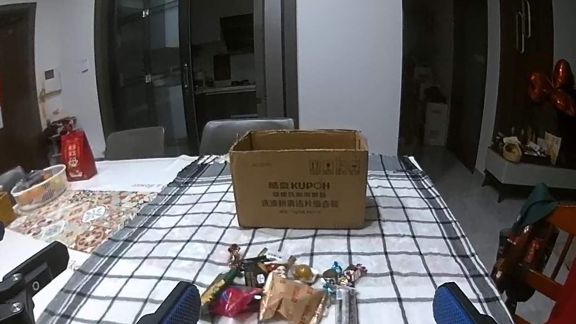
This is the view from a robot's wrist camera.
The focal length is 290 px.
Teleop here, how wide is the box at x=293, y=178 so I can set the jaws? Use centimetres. 22.8 centimetres
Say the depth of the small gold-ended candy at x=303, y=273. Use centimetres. 39.7 centimetres
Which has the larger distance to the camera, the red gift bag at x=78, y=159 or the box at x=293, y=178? The red gift bag
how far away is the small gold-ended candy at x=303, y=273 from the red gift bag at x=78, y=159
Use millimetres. 983 millimetres
